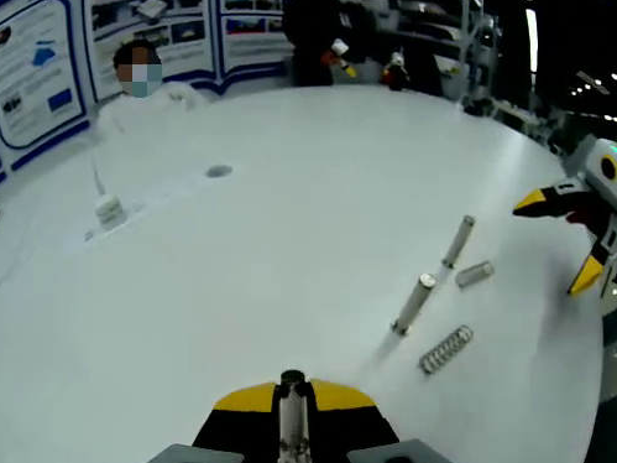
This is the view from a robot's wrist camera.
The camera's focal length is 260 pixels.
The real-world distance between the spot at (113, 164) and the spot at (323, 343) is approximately 557 mm.
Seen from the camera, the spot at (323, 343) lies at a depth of 175 mm.
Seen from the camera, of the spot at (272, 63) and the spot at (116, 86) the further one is the spot at (272, 63).
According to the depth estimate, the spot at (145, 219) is 282 mm from the camera.
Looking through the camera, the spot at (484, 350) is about 166 mm away.
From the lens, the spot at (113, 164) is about 441 mm away.
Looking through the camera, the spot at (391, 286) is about 219 mm away.
